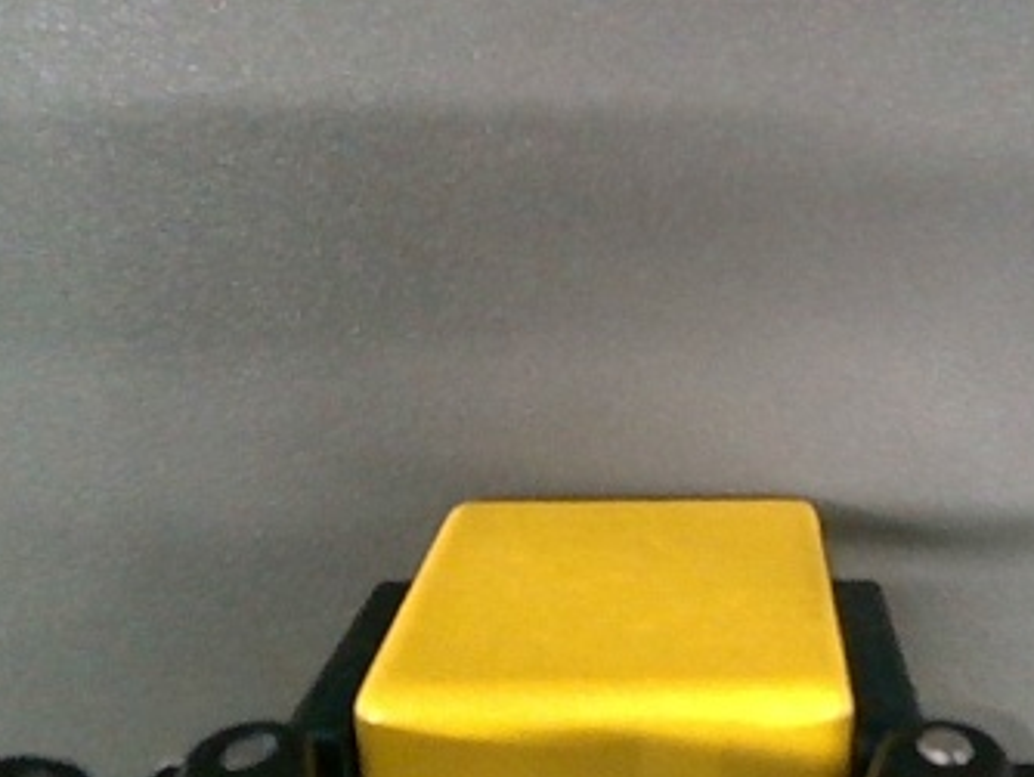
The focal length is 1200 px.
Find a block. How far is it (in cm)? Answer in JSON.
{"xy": [605, 732], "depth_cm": 11.2}
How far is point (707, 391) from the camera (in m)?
0.159
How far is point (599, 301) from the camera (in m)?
0.157
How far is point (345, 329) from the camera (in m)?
0.158
